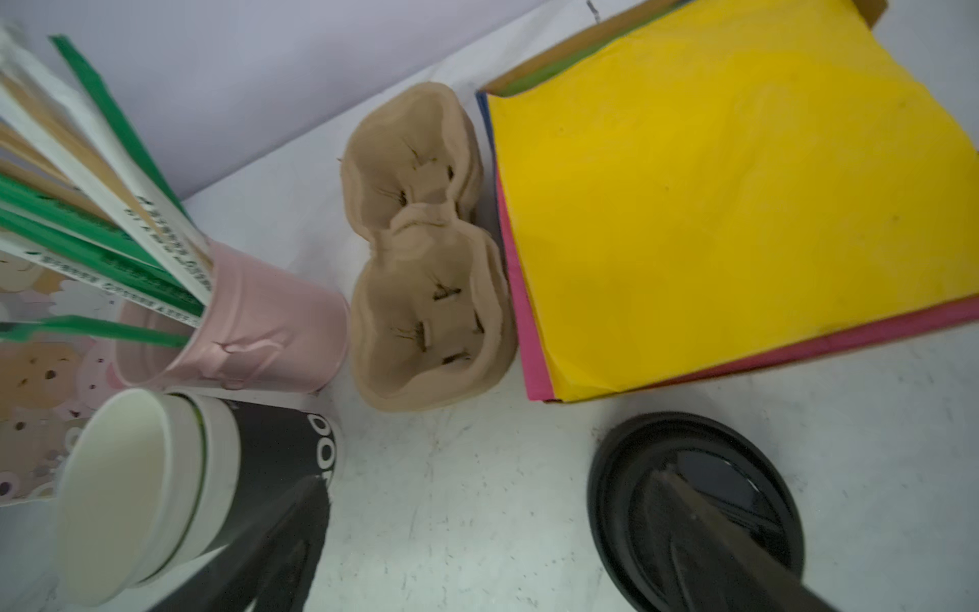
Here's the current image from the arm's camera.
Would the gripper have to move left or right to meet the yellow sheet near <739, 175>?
Right.
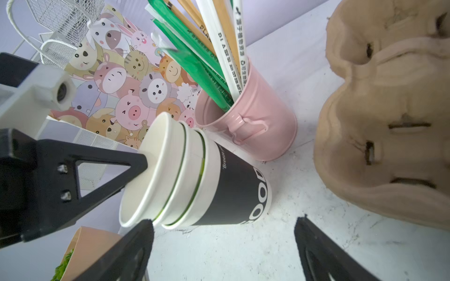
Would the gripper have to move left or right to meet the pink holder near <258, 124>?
Right.
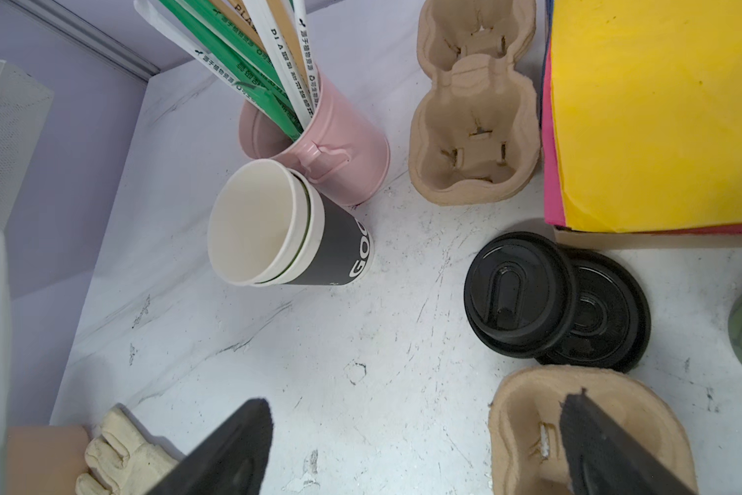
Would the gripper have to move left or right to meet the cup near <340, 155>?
Left.
